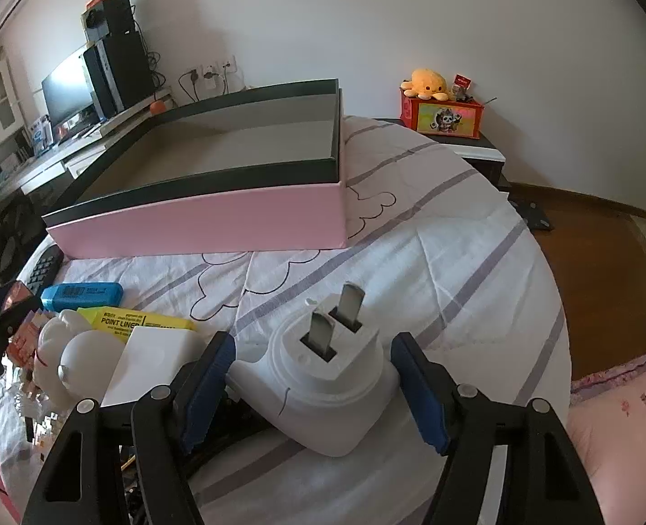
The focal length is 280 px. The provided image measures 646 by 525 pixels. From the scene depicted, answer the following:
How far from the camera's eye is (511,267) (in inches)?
5.63

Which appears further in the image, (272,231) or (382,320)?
(272,231)

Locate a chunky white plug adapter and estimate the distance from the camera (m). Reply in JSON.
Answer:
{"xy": [331, 386], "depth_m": 0.075}

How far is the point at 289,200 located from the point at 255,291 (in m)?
0.054

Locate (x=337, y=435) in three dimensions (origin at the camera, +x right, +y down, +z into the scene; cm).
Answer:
(0.5, 6.0, 8.3)

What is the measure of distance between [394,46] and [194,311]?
1.257 m

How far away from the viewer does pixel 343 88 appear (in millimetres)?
1057

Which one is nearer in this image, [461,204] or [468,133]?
[461,204]

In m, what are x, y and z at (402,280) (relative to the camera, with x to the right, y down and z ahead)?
(0.043, 0.010, 0.146)

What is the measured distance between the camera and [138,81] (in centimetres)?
82.8

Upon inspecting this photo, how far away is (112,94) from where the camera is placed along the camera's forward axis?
0.731m

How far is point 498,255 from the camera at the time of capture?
0.493 ft

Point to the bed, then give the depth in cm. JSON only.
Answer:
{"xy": [453, 250], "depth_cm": 15.7}

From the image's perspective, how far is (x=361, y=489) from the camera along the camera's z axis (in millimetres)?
79

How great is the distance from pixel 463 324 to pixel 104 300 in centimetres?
21.7

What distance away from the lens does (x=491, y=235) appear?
163mm

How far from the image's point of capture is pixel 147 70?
86.2 centimetres

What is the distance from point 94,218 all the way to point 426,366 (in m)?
0.230

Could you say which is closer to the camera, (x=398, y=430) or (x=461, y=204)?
(x=398, y=430)
